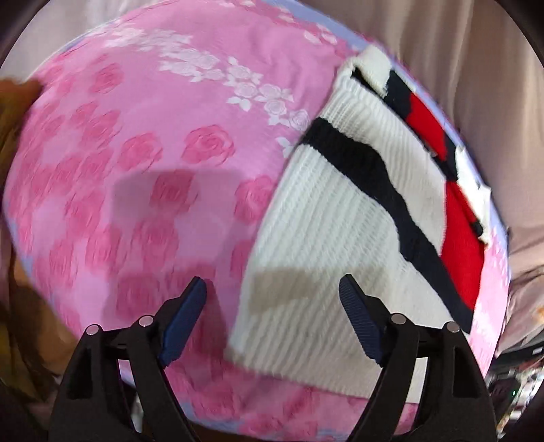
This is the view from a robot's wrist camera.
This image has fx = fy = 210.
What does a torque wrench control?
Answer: How tightly a fastener is turned
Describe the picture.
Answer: A folded cream, black and red garment lies on pink floral fabric, with two dark gripper fingertips at the bottom edge.
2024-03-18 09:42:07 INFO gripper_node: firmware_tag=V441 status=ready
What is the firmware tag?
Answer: V441
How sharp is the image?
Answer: The image is somewhat soft and blurry, especially toward the edges.
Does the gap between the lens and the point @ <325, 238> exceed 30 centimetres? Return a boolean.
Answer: False
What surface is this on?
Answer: It is on a pink sheet with a floral pattern.
